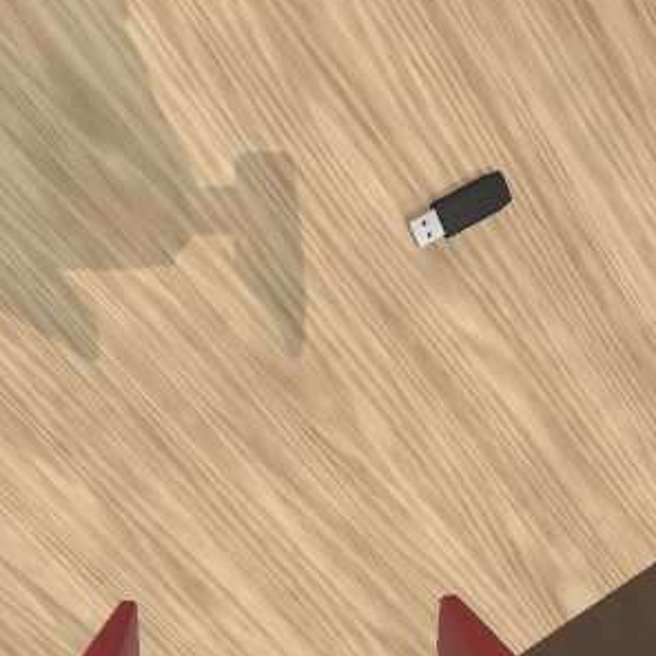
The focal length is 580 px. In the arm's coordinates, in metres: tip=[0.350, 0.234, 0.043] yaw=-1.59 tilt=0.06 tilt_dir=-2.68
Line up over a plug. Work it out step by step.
Plug: pixel (462, 209)
Spot straight below the gripper: (259, 423)
Offset right in the image ≈ 0.083 m
Offset up in the image ≈ 0.097 m
Image right, in the arm's axes = (cos(yaw), sin(yaw)) = (cos(-1.59), sin(-1.59)) = (-0.019, -1.000)
Image up, in the arm's axes = (-sin(yaw), cos(yaw)) = (1.000, -0.019)
Move = offset right * image right + offset up * image up = 0.083 * (-0.019, -1.000) + 0.097 * (1.000, -0.019) = (0.095, -0.085) m
Target = tip + move = (0.350, 0.234) + (0.095, -0.085) = (0.445, 0.149) m
Distance to move = sqrt(0.095^2 + (-0.085)^2) = 0.127 m
Lined up already (within 0.02 m)? 0.127 >= 0.02, so no
